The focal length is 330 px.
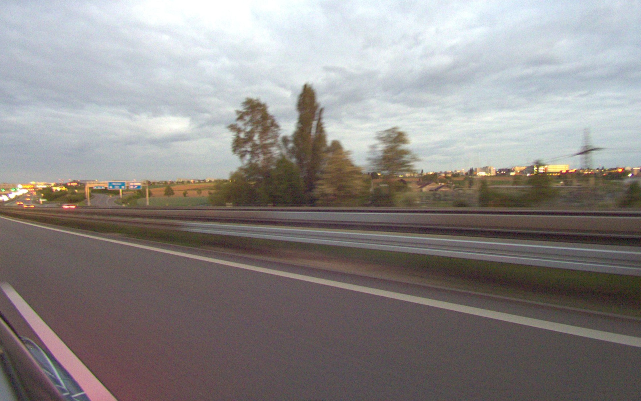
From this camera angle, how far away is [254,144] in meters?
79.9

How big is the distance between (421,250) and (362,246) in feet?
4.20

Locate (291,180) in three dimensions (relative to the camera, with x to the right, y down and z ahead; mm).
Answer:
(-5200, -3860, 72085)

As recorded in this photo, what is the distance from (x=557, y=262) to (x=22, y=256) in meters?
13.3

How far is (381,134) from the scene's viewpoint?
6792 centimetres

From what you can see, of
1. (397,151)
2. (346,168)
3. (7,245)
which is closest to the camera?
(7,245)

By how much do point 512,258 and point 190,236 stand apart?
38.8 ft

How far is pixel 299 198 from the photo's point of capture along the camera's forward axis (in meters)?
73.2

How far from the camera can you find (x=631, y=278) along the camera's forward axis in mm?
5409

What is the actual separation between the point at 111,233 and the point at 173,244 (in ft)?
24.0

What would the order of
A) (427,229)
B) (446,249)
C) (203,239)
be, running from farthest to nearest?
(203,239) > (427,229) > (446,249)

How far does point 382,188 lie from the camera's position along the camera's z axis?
6036 cm

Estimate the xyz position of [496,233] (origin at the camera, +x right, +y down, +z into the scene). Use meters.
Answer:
(4.40, 0.79, 8.07)

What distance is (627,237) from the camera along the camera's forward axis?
6.53 metres

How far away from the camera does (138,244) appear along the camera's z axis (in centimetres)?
1249

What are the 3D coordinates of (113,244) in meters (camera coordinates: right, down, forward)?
(-7.77, 1.68, 12.79)

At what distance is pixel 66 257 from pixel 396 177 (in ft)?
195

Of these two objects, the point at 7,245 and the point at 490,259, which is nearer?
the point at 490,259

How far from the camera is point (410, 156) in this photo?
208ft

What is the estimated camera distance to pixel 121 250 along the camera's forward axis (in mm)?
10988

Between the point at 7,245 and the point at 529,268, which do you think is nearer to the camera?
the point at 529,268

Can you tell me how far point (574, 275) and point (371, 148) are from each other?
65515mm
